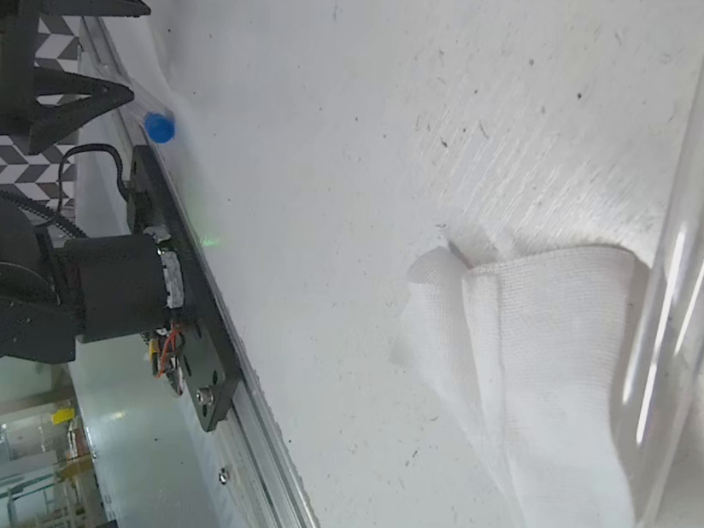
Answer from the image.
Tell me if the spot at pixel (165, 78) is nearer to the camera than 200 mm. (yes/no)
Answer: no
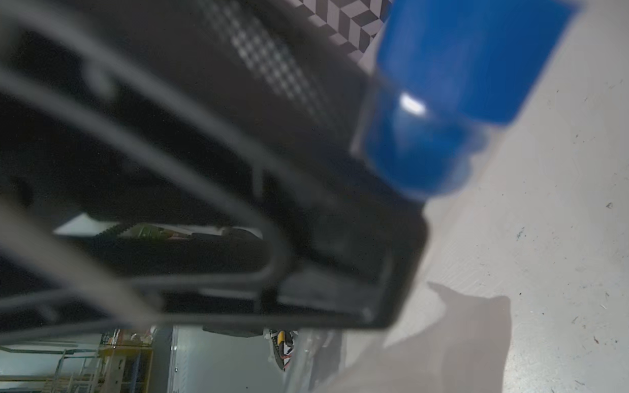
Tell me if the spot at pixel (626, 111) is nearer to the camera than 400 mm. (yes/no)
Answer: yes
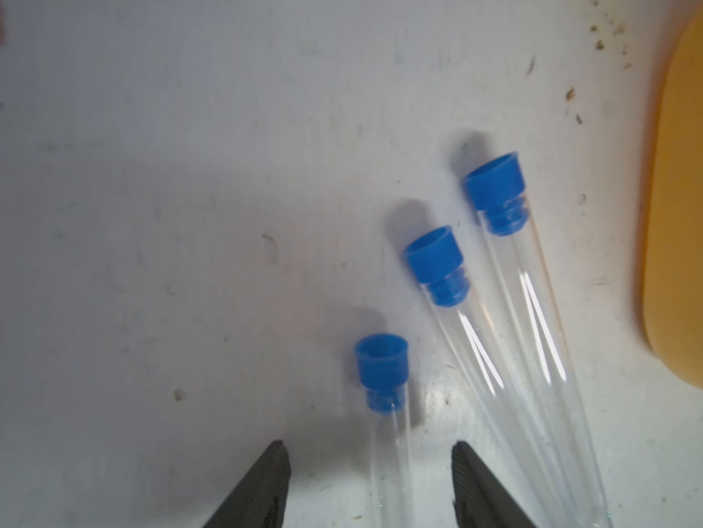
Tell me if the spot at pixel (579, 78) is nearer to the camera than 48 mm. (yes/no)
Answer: no
